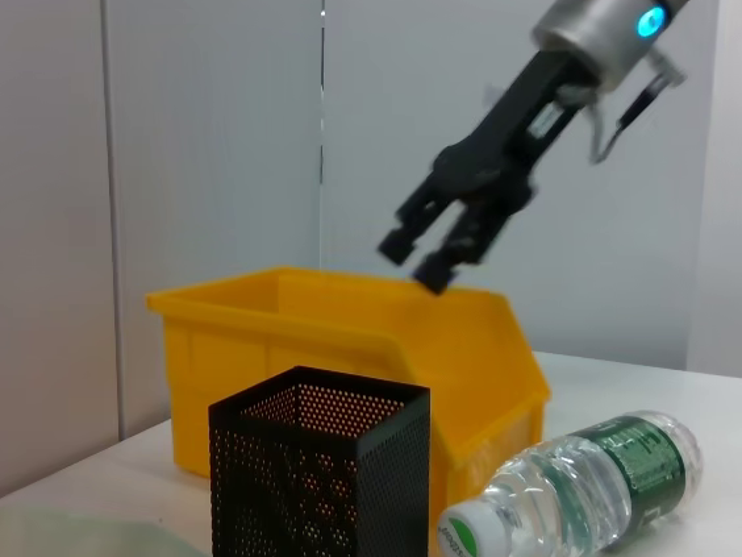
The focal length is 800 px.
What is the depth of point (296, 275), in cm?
58.7
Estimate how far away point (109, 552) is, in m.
0.336
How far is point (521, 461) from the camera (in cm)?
41.1
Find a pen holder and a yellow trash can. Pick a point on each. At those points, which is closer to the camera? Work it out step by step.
Pen holder: at (319, 453), depth ≈ 30.5 cm
Yellow trash can: at (234, 332), depth ≈ 46.6 cm
Depths: 30.5 < 46.6
Closer to the camera: pen holder
